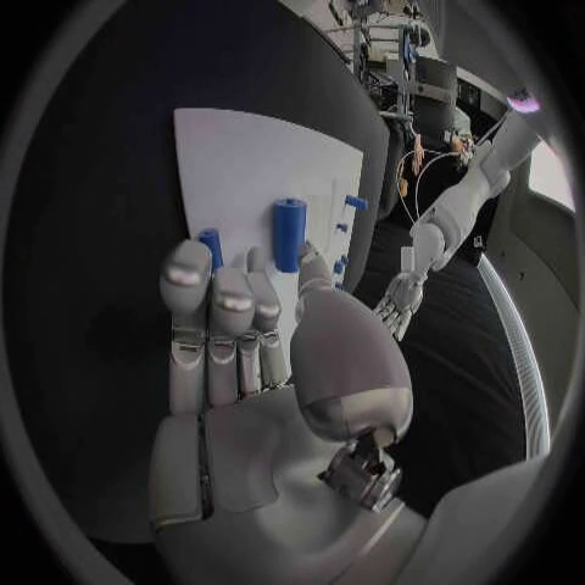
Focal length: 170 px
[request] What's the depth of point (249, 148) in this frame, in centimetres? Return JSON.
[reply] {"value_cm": 11.7}
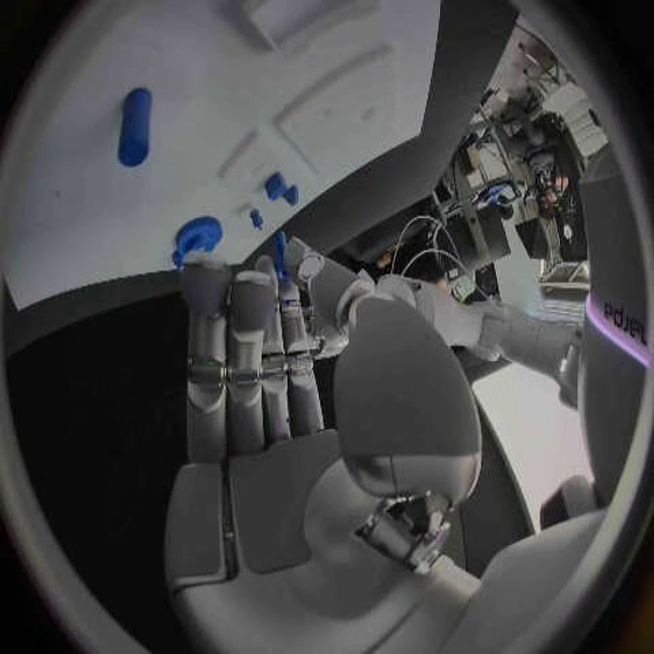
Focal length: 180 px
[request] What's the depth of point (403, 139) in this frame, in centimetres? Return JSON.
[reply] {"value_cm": 19.8}
